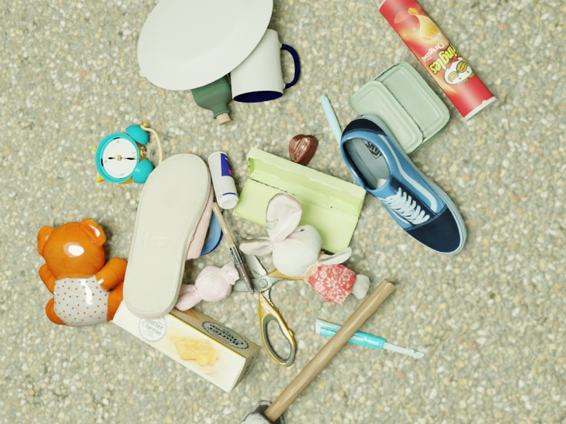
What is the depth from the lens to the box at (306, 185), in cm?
96.5
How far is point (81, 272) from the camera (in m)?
0.988
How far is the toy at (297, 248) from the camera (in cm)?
91.1
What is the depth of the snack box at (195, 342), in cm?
96.4
